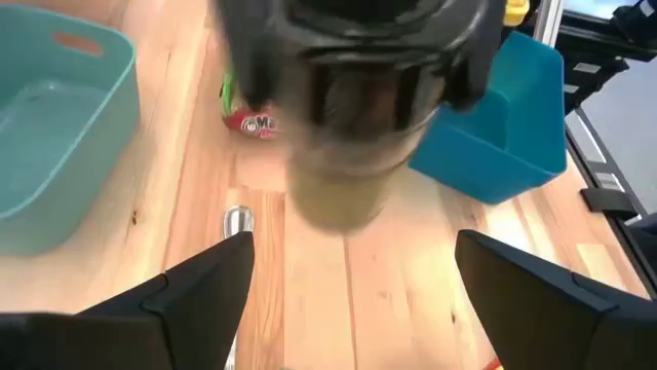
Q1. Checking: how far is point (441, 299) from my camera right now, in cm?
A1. 24.5 centimetres

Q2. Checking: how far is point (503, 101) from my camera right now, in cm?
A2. 39.1 centimetres

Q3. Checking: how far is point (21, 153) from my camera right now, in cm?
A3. 22.8 centimetres

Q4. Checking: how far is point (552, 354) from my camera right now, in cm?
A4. 6.8 centimetres

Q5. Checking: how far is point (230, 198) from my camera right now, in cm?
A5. 24.8 centimetres

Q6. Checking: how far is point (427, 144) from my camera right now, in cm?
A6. 27.3 centimetres

